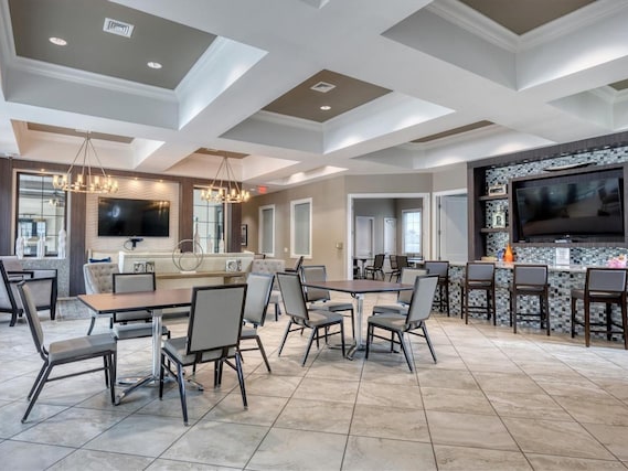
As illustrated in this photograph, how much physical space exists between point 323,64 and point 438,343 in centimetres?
340

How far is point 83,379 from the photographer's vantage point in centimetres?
347

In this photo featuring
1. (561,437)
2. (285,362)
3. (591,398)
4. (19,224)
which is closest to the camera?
(561,437)

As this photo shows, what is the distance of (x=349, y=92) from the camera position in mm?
5418

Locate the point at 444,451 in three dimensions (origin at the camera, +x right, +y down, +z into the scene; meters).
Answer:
(0.75, 1.24, 2.34)

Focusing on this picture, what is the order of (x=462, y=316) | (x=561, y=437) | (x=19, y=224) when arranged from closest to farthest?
(x=561, y=437) < (x=462, y=316) < (x=19, y=224)

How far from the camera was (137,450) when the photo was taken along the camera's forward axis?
2309 millimetres

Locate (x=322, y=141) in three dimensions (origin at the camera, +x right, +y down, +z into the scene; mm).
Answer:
(155, -1663, 7227)

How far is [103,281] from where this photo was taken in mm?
5480

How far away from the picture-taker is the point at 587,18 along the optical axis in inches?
142

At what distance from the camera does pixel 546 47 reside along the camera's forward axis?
155 inches

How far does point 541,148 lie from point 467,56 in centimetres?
368

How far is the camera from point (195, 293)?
2.64 meters

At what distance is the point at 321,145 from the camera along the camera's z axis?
23.7 feet

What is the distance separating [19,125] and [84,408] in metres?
5.94

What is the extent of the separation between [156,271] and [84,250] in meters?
4.20

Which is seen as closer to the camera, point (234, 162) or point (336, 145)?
point (336, 145)

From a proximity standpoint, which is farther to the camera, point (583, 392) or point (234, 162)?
point (234, 162)

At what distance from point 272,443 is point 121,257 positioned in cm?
418

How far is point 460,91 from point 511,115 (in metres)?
1.19

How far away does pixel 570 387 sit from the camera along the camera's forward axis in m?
3.42

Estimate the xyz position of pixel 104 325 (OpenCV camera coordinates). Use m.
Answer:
(-2.94, 1.27, 5.70)

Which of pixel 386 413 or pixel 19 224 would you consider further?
pixel 19 224
